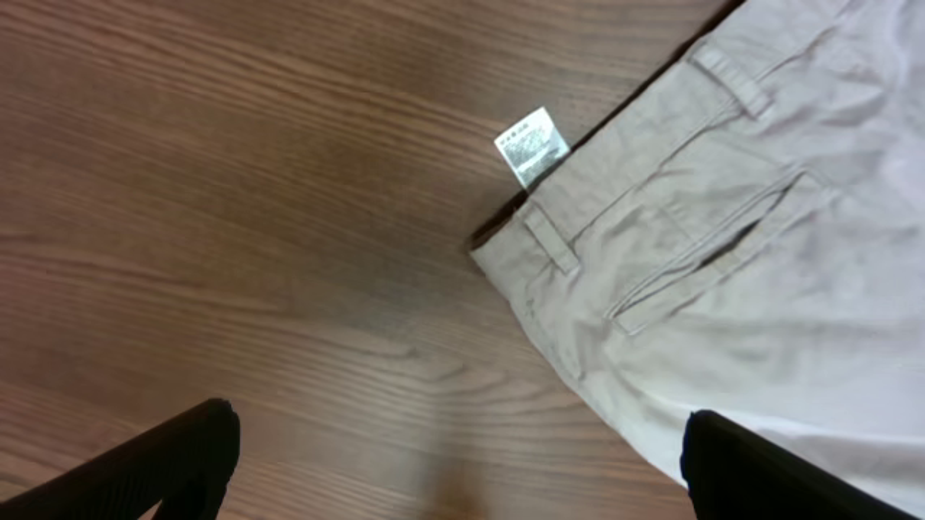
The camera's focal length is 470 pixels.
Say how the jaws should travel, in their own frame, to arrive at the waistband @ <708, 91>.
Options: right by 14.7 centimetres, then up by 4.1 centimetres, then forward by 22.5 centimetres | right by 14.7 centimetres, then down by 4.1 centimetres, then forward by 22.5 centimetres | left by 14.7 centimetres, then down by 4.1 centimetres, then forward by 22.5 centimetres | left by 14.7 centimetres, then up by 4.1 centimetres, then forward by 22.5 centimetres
right by 14.7 centimetres, then up by 4.1 centimetres, then forward by 22.5 centimetres
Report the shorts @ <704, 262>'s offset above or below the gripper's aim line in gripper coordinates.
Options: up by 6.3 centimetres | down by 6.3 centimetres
down by 6.3 centimetres
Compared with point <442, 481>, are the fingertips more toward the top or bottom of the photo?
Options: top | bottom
top
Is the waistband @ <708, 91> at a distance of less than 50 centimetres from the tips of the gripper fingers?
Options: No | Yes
Yes
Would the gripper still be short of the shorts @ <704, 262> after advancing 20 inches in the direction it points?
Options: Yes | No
No
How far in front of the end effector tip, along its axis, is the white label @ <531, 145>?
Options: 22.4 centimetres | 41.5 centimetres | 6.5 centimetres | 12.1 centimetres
22.4 centimetres
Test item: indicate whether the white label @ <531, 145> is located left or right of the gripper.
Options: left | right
right
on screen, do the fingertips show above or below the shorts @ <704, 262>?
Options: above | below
below
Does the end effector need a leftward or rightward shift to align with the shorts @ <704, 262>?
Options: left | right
right
